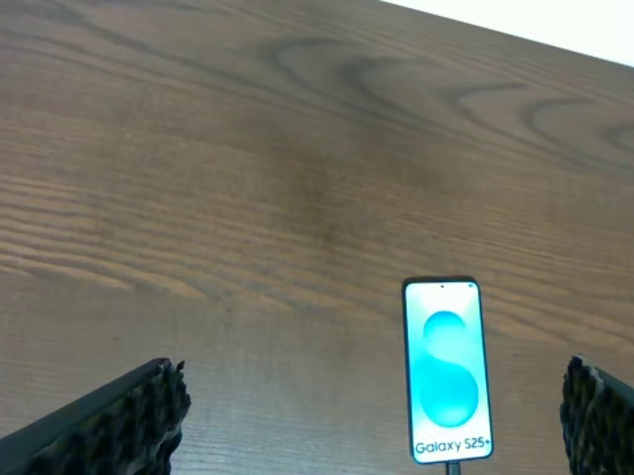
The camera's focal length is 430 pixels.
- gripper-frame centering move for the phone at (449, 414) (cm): right: 6.3, then down: 23.6
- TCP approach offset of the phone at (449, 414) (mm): 200
